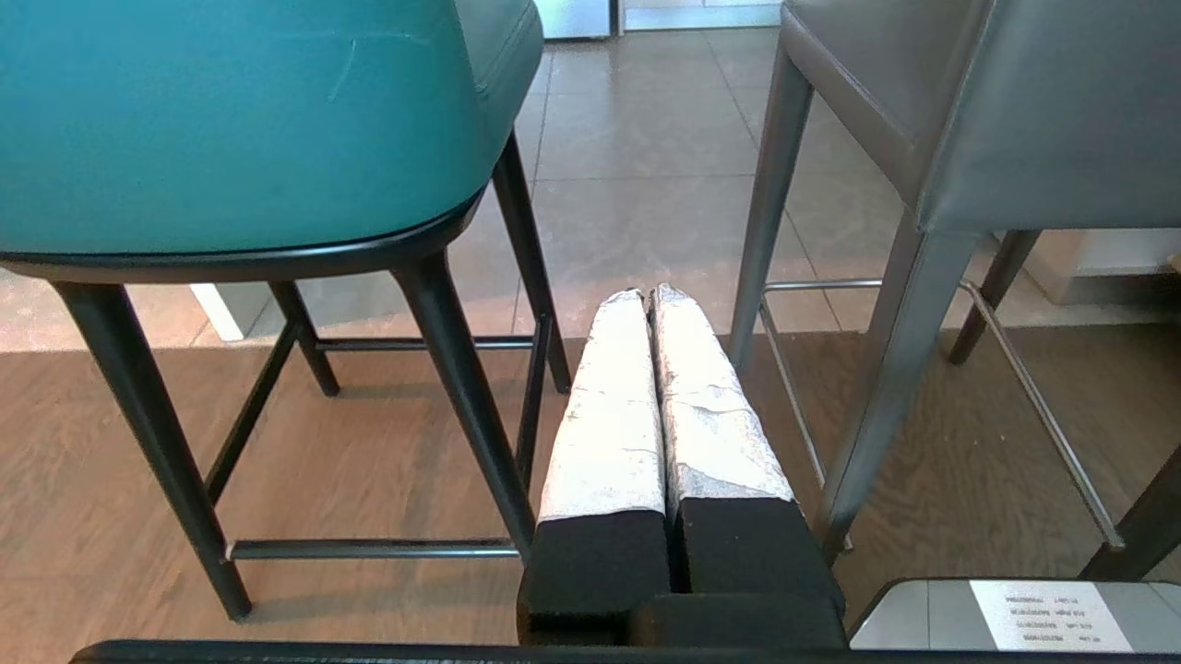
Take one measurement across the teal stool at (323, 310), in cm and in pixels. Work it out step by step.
Physical size ≈ 53.0 cm
Edge pixels: (67, 310), (553, 310)
Apparent size = 553 − 67 = 486 px
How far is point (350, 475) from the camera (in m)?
0.892
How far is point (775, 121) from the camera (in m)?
0.745
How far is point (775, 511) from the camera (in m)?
0.079
